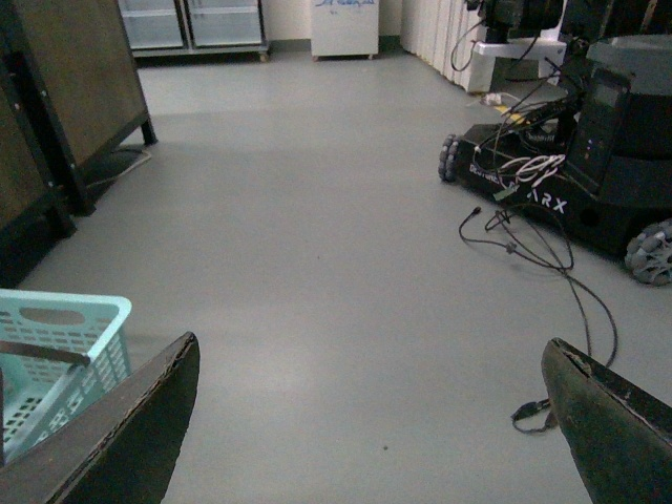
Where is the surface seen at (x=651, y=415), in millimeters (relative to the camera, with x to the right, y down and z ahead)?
(55, 28, 72)

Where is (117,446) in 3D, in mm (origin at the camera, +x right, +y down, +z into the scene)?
(-36, 31, 68)

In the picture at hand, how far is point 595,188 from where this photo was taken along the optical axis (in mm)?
879

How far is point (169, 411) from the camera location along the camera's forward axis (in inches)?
3.28

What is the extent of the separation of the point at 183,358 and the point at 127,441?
0.069 feet

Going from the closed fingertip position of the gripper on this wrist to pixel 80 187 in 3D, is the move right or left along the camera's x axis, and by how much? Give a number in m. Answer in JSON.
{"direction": "left", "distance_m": 0.784}

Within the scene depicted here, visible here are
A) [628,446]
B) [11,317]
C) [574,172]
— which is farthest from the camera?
[574,172]

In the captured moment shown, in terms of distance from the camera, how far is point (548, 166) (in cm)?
110.4

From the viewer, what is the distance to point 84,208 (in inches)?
50.38

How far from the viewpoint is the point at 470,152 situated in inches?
50.53

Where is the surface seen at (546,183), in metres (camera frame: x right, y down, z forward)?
(0.552, -0.194, 1.092)

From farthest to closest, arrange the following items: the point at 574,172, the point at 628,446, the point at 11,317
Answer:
the point at 574,172, the point at 11,317, the point at 628,446

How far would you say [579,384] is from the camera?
0.281 feet

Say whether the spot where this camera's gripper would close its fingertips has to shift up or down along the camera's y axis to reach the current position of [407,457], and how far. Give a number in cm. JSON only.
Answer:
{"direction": "down", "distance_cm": 28.0}

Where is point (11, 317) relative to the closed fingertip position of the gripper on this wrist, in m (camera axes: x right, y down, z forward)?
(-0.517, 0.072, 0.547)

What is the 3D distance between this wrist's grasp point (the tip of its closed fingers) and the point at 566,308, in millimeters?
919

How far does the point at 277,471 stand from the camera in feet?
2.02

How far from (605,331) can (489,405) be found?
1.059ft

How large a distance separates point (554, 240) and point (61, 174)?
1406 millimetres

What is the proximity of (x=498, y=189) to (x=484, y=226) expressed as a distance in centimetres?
13.2

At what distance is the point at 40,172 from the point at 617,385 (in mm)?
1370

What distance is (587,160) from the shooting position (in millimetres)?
906

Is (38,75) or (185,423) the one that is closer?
(185,423)

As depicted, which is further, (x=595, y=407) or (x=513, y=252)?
(x=513, y=252)

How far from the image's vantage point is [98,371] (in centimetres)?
56.2

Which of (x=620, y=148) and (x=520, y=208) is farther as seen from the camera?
(x=520, y=208)

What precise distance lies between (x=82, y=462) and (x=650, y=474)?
0.09 meters
